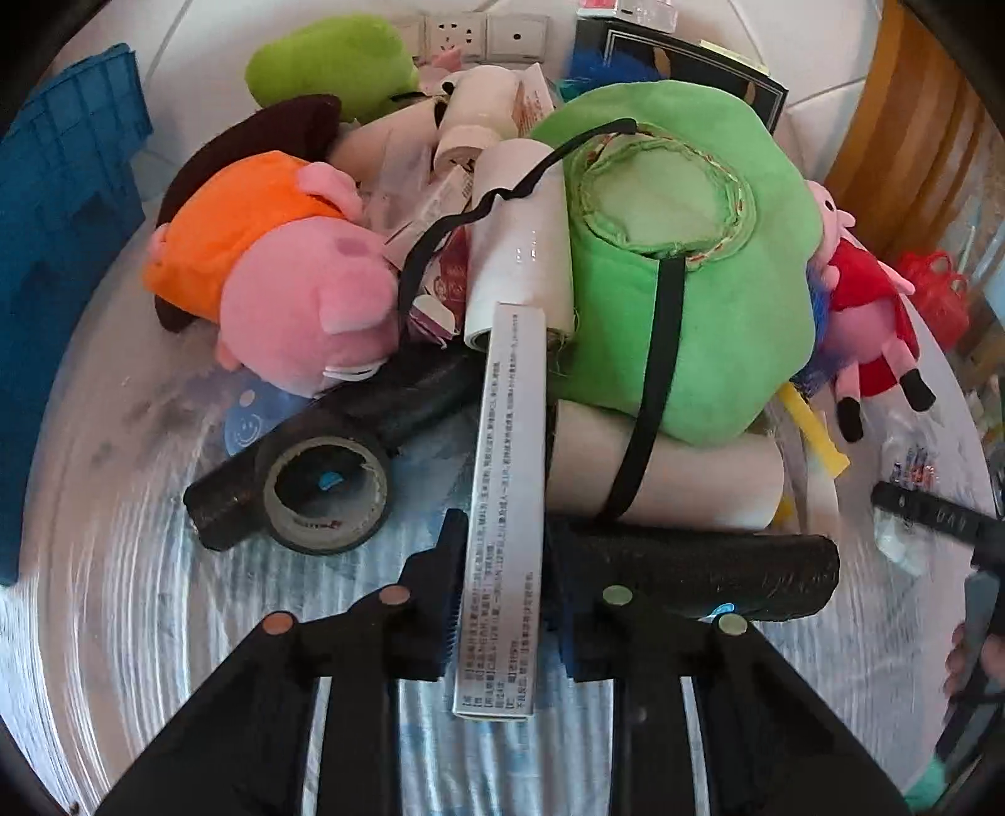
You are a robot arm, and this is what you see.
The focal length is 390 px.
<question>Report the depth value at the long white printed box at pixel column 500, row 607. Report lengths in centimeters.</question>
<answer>Depth: 8.5 cm.</answer>
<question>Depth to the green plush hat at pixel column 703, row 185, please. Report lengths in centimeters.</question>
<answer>12.8 cm or so.</answer>
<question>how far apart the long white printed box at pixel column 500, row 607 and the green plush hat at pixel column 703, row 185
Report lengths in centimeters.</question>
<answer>Roughly 17.8 cm in a straight line.</answer>
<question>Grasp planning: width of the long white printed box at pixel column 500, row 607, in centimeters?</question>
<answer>About 1.8 cm.</answer>
